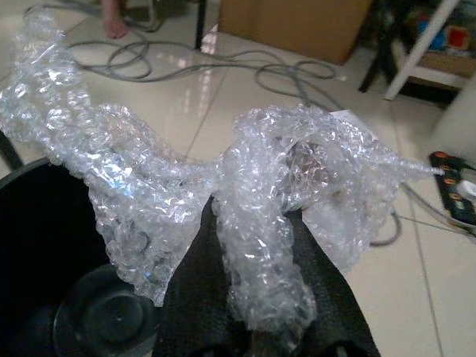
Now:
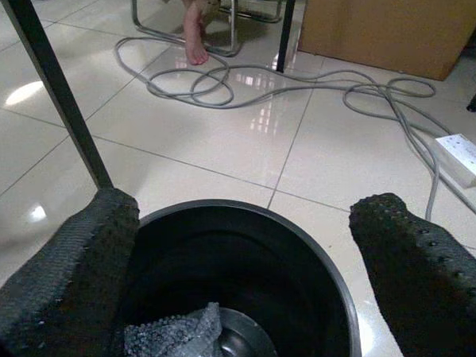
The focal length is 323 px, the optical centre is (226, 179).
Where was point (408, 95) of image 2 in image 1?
[312, 76]
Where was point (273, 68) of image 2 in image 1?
[192, 46]
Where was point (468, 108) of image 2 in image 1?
[359, 90]
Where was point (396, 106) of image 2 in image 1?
[300, 85]
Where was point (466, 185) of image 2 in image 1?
hidden
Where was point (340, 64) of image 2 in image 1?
[255, 45]
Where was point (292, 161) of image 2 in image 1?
[203, 130]
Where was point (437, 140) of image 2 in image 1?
[330, 113]
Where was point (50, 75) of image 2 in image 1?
out of view
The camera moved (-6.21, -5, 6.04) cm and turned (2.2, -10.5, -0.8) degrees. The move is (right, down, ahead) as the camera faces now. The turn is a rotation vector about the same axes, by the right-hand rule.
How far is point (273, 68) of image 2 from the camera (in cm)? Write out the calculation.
Same point in image 1: (192, 46)
Lens distortion: small
With the camera's turn undone = (192, 46) rotated by (-2.2, 10.5, 0.8) degrees = (253, 61)
Disparity in x = 253 - 273 = -20 px
Pixels from centre = 253 - 226 = 27 px
Depth = (focal length * move right - pixels from centre * move ahead) / disparity = (323 * (-6.21) - 27 * 6.04) / (-20) = (-2005.83 - 163.08) / (-20) = -2168.91 / (-20) = 108.4 cm
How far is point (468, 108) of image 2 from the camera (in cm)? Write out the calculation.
Same point in image 1: (359, 90)
Lens distortion: small
With the camera's turn undone = (359, 90) rotated by (-2.2, 10.5, 0.8) degrees = (434, 97)
Disparity in x = 434 - 468 = -34 px
Pixels from centre = 434 - 226 = 208 px
Depth = (focal length * move right - pixels from centre * move ahead) / disparity = (323 * (-6.21) - 208 * 6.04) / (-34) = (-2005.83 - 1256.32) / (-34) = -3262.15 / (-34) = 95.9 cm
